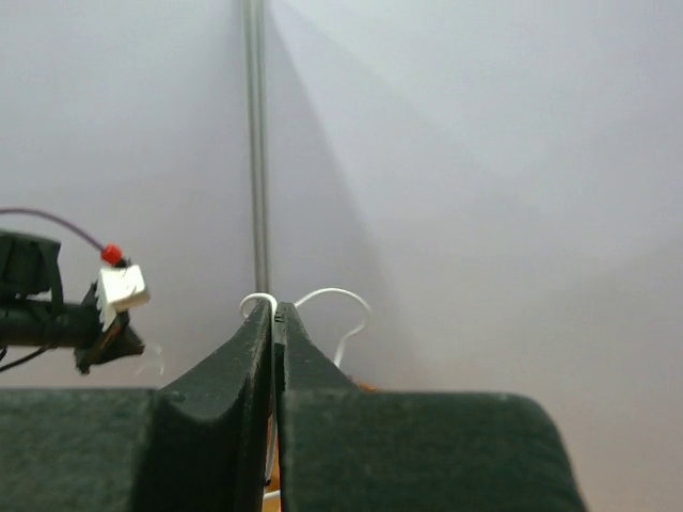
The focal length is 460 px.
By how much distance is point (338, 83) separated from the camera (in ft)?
2.85

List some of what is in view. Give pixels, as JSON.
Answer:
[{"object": "white strand", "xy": [333, 291]}]

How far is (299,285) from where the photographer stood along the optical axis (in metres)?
1.07

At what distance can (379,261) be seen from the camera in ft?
2.96

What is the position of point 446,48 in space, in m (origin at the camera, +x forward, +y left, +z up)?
(0.719, -0.160, 0.319)

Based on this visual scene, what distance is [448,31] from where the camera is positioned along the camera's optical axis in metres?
0.71

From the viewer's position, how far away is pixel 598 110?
23.97 inches

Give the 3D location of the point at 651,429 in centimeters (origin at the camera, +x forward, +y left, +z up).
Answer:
(65.3, -41.1, -23.2)

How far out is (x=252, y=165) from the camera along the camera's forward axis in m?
1.06

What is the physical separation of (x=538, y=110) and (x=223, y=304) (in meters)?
0.77

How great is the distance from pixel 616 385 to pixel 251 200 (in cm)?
78.7

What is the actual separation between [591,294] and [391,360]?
15.59 inches

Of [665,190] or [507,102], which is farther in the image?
[507,102]

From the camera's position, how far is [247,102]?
102.0cm

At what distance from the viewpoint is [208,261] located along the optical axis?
3.369ft

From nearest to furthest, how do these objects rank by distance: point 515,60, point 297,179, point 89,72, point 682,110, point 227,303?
point 682,110 → point 515,60 → point 89,72 → point 297,179 → point 227,303

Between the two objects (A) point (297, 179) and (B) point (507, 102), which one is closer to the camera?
(B) point (507, 102)

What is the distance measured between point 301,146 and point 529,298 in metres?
0.54
